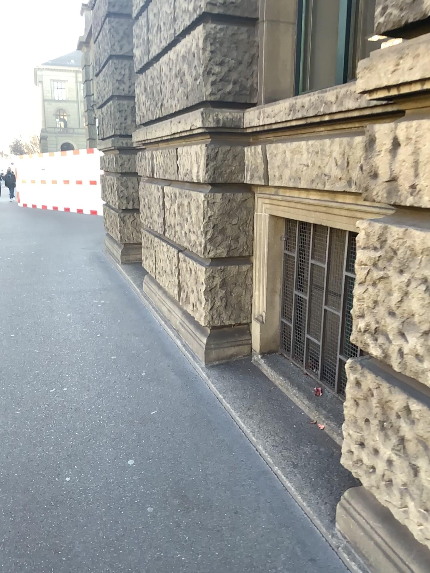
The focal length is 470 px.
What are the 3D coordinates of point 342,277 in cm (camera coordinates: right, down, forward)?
(70, -1, 257)

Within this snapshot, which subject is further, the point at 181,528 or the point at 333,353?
the point at 333,353

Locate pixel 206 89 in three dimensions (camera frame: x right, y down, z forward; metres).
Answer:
(-0.05, -1.26, 3.14)

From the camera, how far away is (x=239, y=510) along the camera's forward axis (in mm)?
2092

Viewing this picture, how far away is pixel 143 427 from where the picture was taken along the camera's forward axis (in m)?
2.76

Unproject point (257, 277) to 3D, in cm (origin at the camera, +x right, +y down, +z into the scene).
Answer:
(31, -2, 333)

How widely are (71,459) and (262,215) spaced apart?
1.88 metres

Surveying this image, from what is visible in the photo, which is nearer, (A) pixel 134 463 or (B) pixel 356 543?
(B) pixel 356 543

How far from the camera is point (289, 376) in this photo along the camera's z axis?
309cm

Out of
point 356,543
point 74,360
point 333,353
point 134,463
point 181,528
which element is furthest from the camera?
point 74,360

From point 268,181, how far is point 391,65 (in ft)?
5.33

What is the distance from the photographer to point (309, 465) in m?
2.31

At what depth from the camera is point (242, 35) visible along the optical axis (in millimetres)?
3006

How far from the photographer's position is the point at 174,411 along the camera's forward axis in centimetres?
294

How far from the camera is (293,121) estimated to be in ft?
8.52

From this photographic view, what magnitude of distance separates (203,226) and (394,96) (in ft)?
6.51

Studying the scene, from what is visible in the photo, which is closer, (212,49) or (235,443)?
(235,443)

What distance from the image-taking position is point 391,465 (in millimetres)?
1556

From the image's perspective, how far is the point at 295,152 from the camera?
2.62 metres

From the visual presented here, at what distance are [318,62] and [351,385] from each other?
2232 mm

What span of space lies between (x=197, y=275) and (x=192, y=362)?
69 cm

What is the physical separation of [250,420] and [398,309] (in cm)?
151

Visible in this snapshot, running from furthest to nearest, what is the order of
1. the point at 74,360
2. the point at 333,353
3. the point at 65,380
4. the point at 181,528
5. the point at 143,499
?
the point at 74,360, the point at 65,380, the point at 333,353, the point at 143,499, the point at 181,528
